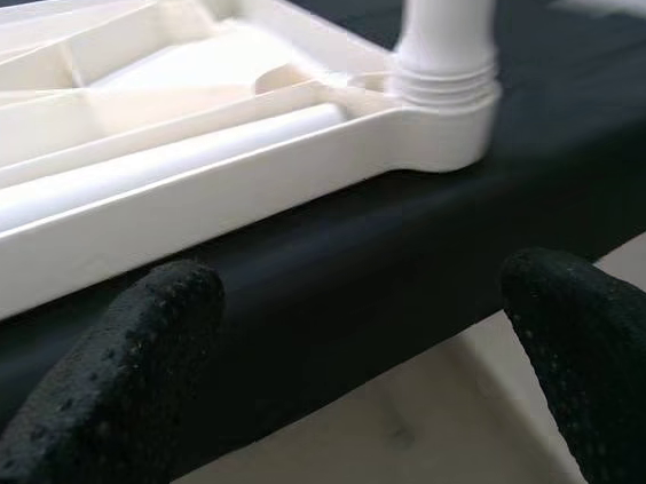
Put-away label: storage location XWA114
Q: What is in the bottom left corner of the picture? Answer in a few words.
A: A black textured gripper finger
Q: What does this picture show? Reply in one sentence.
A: A white plastic frame with a round post at its corner sits on a black surface, with two dark, bumpy gripper fingers in the foreground.
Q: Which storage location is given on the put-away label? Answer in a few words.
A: XWA114
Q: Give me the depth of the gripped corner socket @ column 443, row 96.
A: Approx. 20.4 centimetres
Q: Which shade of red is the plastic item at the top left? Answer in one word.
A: White
